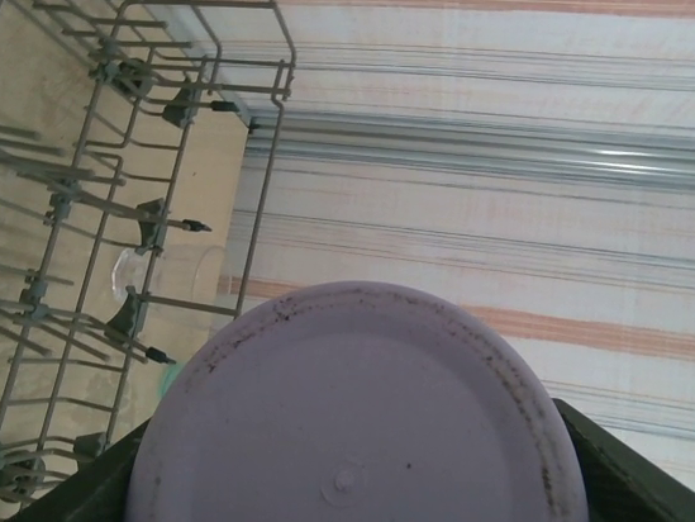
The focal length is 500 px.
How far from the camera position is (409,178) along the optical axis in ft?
2.480

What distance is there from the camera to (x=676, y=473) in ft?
2.096

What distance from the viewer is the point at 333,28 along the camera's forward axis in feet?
1.759

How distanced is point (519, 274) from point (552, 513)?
67.3 cm

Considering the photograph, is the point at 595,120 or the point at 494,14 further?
the point at 595,120

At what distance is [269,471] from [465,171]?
0.711 m

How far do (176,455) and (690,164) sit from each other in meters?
0.790

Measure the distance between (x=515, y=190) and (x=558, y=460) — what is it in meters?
0.699

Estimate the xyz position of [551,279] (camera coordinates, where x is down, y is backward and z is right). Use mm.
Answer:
(26, -701, 292)

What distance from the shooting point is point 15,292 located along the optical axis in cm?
36.5

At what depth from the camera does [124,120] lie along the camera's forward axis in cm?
46.0

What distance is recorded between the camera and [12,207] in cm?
35.0

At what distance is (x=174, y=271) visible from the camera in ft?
1.483

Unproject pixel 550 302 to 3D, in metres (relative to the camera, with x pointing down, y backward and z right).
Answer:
(0.058, -0.697, 0.288)

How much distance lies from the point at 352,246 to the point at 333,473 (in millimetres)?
678

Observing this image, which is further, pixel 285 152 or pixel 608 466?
pixel 285 152

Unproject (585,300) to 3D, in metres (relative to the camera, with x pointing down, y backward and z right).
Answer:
(0.056, -0.689, 0.336)

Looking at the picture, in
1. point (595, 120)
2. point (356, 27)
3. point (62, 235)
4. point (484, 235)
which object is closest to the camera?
point (62, 235)

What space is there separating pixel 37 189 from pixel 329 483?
38.4cm

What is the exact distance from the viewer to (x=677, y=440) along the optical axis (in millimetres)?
644

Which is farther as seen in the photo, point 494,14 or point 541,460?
point 494,14

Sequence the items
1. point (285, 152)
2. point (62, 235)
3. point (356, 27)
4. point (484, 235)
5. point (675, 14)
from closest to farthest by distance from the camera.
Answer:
point (62, 235) → point (675, 14) → point (356, 27) → point (484, 235) → point (285, 152)

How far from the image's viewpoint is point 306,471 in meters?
0.079
